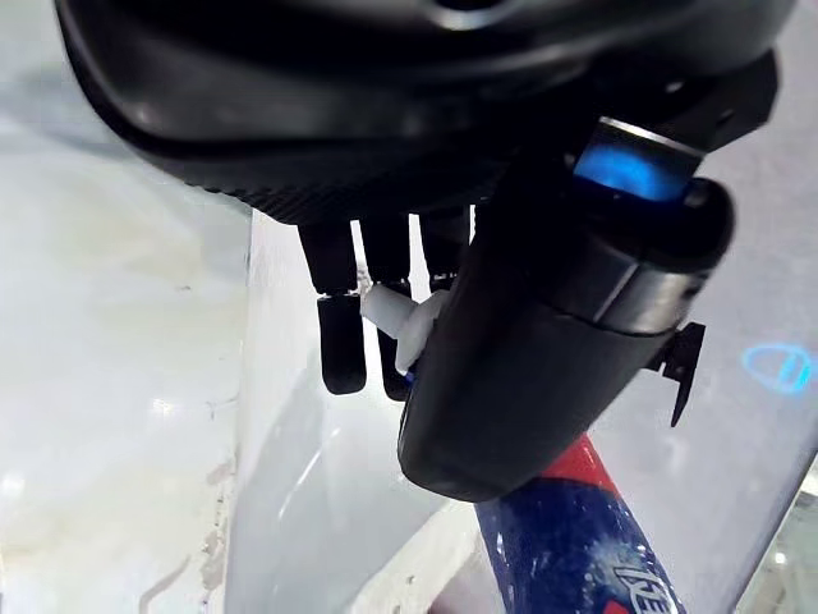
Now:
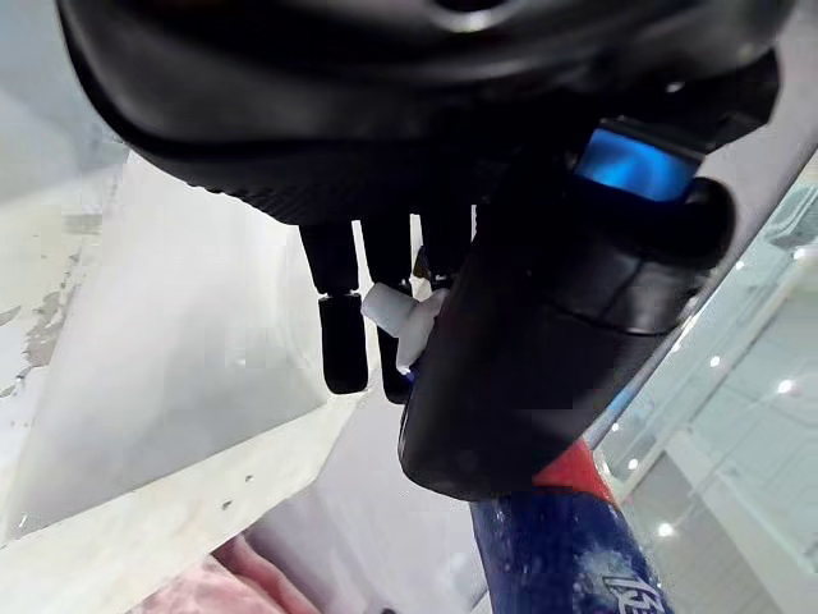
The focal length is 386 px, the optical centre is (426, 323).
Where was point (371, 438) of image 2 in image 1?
hidden
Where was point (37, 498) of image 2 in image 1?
out of view
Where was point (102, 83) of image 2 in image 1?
on the gripper
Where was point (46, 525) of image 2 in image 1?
out of view
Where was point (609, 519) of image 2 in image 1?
on the gripper
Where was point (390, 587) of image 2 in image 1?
out of view
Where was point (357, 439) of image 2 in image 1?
hidden
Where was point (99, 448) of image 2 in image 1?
[285, 593]
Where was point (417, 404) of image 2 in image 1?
on the gripper
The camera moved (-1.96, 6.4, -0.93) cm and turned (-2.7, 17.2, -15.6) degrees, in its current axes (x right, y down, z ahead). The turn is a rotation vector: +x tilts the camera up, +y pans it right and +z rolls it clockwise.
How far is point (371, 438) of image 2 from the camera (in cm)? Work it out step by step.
Same point in image 1: hidden, so can't triangulate
Depth: about 62.8 cm
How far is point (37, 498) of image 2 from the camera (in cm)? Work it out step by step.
Same point in image 1: out of view, so can't triangulate
Depth: about 24.6 cm
